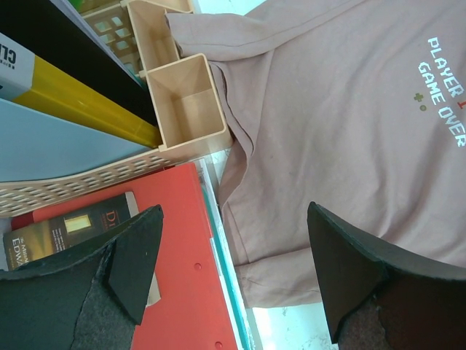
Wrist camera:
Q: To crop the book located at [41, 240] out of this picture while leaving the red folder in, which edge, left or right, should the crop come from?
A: left
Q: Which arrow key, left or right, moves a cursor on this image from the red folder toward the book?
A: left
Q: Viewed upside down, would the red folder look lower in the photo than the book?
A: no
